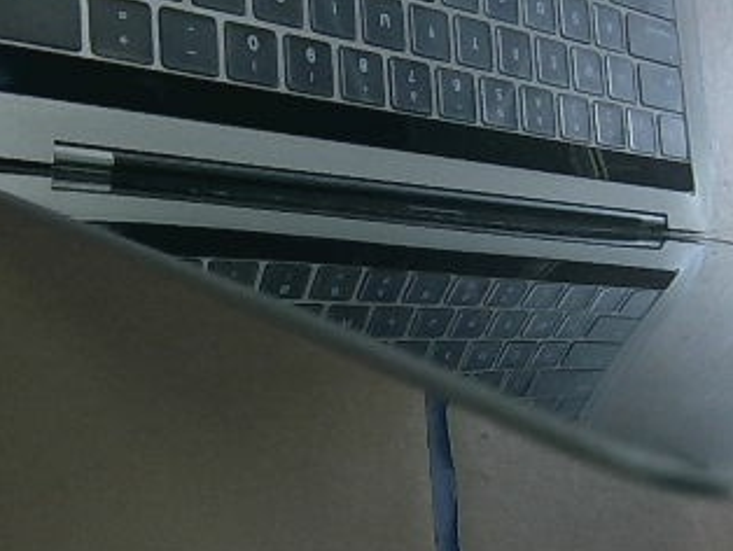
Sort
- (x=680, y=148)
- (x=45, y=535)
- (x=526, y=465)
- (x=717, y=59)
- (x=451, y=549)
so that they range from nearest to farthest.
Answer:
1. (x=45, y=535)
2. (x=451, y=549)
3. (x=526, y=465)
4. (x=680, y=148)
5. (x=717, y=59)

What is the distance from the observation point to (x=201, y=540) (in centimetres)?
27.5

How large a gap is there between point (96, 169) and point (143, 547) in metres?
0.093

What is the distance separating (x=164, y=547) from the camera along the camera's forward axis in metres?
0.269

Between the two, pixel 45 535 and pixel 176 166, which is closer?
pixel 45 535

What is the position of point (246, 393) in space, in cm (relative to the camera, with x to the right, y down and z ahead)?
(-3.2, 3.2, 29.0)

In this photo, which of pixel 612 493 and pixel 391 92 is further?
pixel 612 493

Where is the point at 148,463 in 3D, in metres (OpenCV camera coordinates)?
(-0.054, 0.047, 0.269)

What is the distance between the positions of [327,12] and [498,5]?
0.073m

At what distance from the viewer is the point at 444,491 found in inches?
12.94

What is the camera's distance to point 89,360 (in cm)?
26.4

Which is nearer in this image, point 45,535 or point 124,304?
point 45,535

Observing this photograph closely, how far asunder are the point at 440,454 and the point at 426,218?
0.237 feet

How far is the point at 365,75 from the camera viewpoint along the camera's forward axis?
0.323 meters

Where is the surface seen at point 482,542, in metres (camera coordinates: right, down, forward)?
(0.036, 0.084, 0.335)

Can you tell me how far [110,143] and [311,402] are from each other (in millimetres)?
89

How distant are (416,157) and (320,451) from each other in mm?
94

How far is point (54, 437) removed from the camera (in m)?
0.256

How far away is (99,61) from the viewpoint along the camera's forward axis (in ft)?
0.884

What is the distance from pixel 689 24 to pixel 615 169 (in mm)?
86

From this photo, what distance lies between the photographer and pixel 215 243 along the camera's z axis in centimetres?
28.5

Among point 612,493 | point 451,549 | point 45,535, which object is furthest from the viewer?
point 612,493

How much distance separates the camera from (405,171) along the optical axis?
32.7 centimetres
